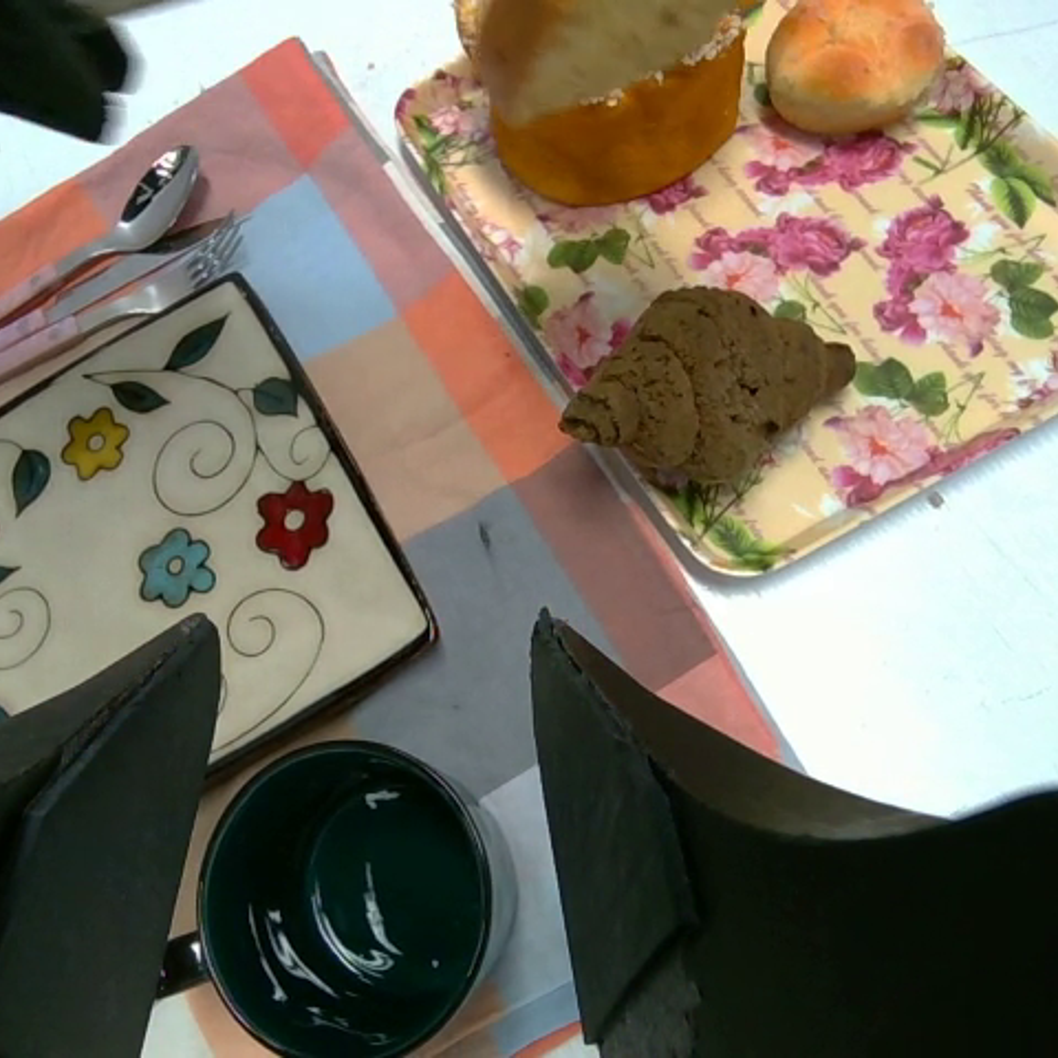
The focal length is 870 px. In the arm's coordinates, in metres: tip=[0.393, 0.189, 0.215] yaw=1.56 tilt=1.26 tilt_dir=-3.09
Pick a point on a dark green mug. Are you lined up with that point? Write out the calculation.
Dark green mug: at (358, 887)
Spot straight below the gripper: (500, 767)
Offset right in the picture ≈ -0.051 m
Offset up in the picture ≈ -0.043 m
Picture right, in the arm's axes = (cos(yaw), sin(yaw)) = (cos(1.56), sin(1.56)) = (0.011, 1.000)
Picture up, in the arm's axes = (-sin(yaw), cos(yaw)) = (-1.000, 0.011)
Move = offset right × picture right + offset up × picture up = -0.051 × (0.011, 1.000) + (-0.043) × (-1.000, 0.011) = (0.042, -0.051) m
New position = tip + move = (0.393, 0.189) + (0.042, -0.051) = (0.435, 0.138) m
Length of the move = √(0.042² + (-0.051)²) = 0.066 m
Lined up (within 0.02 m)? 0.066 ≥ 0.02, so no
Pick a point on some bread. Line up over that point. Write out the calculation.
Bread: at (854, 65)
Spot straight below the gripper: (500, 767)
Offset right in the picture ≈ 0.158 m
Offset up in the picture ≈ 0.268 m
Picture right, in the arm's axes = (cos(yaw), sin(yaw)) = (cos(1.56), sin(1.56)) = (0.011, 1.000)
Picture up, in the arm's axes = (-sin(yaw), cos(yaw)) = (-1.000, 0.011)
Move = offset right × picture right + offset up × picture up = 0.158 × (0.011, 1.000) + 0.268 × (-1.000, 0.011) = (-0.266, 0.161) m
New position = tip + move = (0.393, 0.189) + (-0.266, 0.161) = (0.127, 0.350) m
Length of the move = √((-0.266)² + 0.161²) = 0.311 m
Lined up to begin with (within 0.02 m)? 0.311 ≥ 0.02, so no
